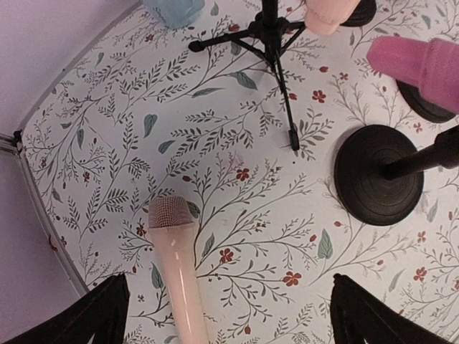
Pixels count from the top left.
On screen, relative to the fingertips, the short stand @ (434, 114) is higher.
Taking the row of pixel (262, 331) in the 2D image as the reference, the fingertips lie above it.
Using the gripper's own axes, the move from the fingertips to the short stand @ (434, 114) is 25.8 cm right, 5.2 cm up and 17.1 cm forward.
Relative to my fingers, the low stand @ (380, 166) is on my right.
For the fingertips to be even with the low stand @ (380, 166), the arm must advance 14.5 cm.
